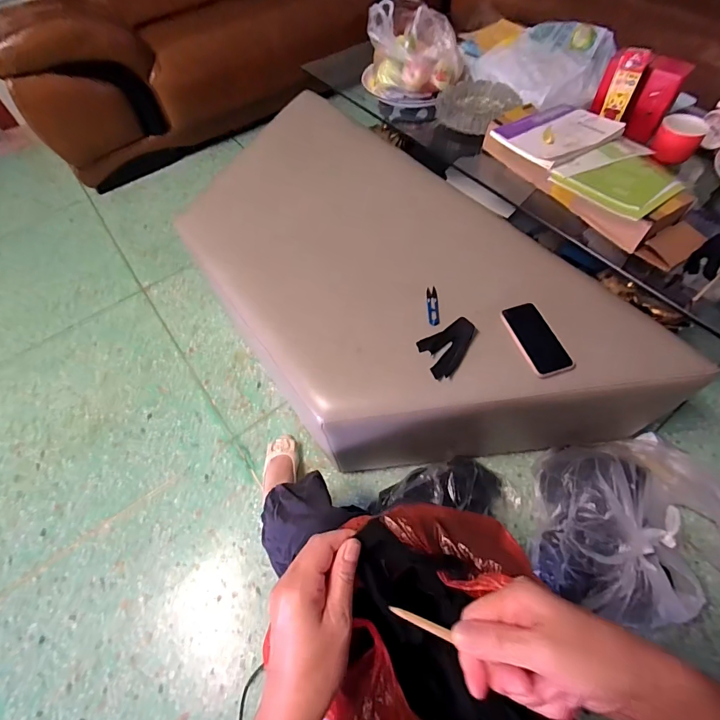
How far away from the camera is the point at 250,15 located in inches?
70.37

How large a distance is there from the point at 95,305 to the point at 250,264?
824 millimetres

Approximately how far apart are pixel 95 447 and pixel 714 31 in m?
2.702

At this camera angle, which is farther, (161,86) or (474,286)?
(161,86)

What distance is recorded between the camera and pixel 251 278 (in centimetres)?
85.9

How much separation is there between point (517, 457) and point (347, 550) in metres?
0.833

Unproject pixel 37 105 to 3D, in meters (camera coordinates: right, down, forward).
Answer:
(-1.169, -0.920, 1.403)

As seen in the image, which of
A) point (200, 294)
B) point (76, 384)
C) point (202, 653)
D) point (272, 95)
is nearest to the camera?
point (202, 653)

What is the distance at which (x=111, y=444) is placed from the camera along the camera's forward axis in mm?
1055

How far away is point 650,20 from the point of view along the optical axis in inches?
67.05

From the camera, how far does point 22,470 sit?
3.349 ft

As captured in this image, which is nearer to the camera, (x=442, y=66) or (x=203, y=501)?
(x=203, y=501)

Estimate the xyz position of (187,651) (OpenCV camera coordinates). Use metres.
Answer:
(-0.357, 0.602, 0.800)

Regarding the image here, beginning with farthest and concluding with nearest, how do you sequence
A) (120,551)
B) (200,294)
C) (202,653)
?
(200,294) → (120,551) → (202,653)

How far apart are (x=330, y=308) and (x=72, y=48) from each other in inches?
56.89

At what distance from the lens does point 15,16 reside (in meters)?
1.375

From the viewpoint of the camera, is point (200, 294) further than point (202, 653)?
Yes

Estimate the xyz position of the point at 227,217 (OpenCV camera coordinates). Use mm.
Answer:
(-304, -326, 886)

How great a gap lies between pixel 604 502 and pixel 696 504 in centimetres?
30.5

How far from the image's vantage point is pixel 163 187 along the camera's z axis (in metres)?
1.712

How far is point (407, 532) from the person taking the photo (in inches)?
15.20

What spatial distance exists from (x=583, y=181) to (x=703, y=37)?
59.18 inches

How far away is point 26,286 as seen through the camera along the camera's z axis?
142.7cm
